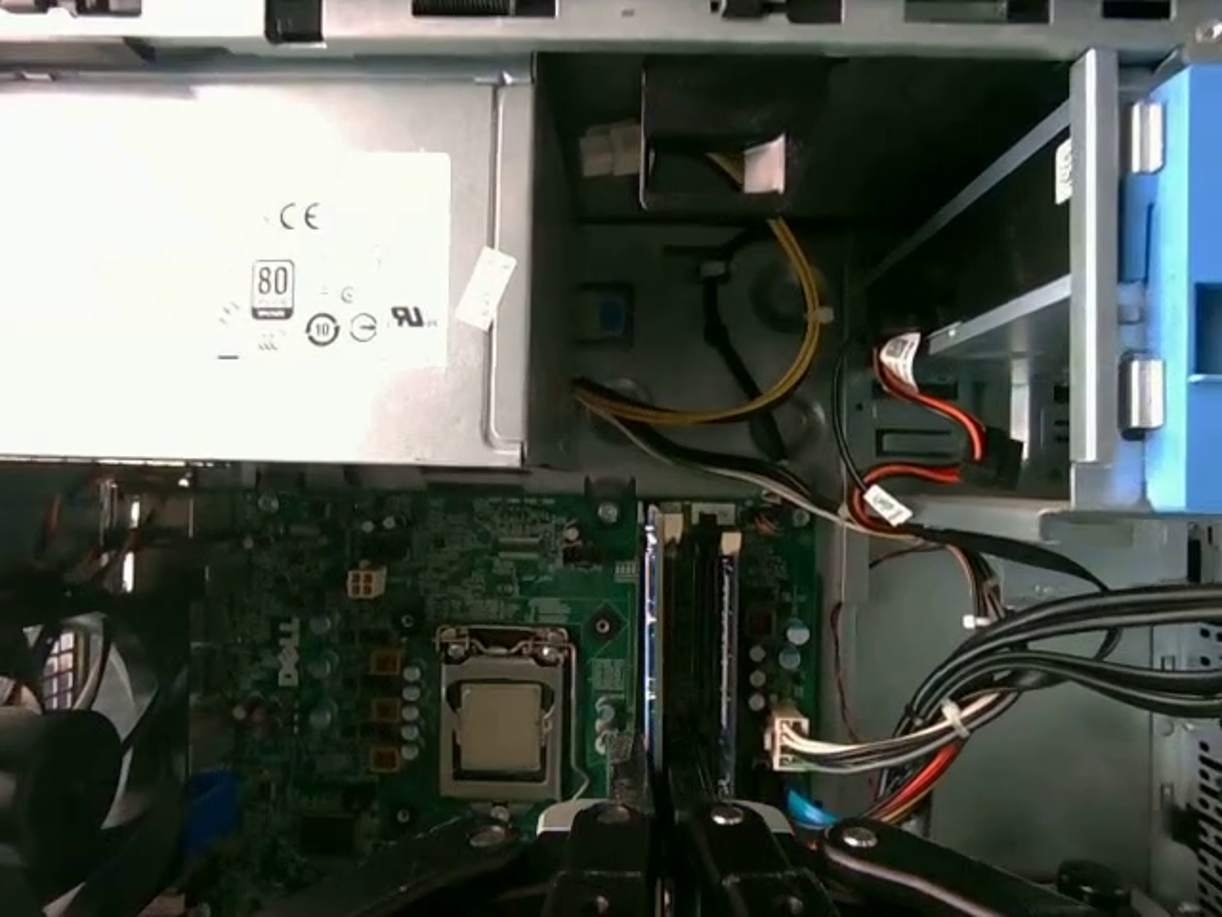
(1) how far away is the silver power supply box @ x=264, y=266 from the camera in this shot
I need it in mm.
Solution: 150
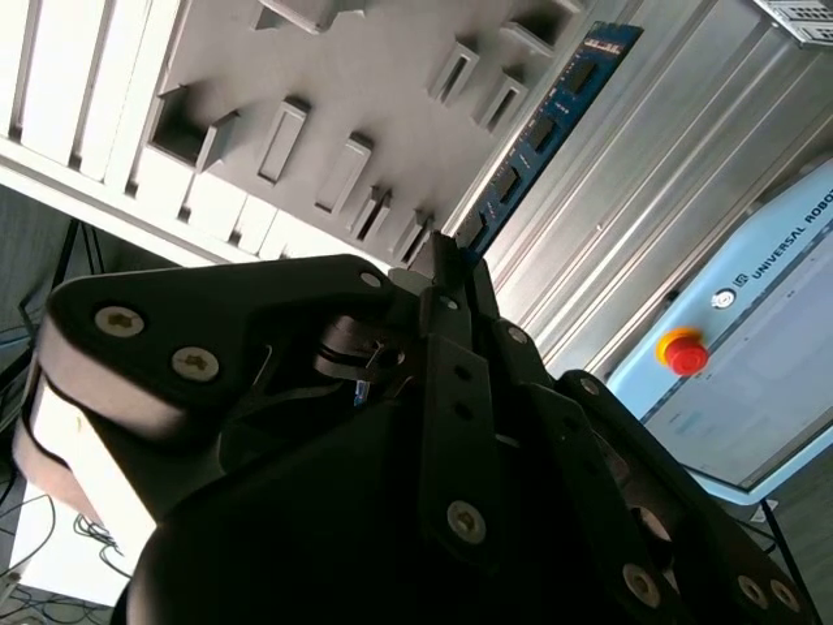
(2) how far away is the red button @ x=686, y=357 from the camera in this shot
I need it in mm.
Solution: 385
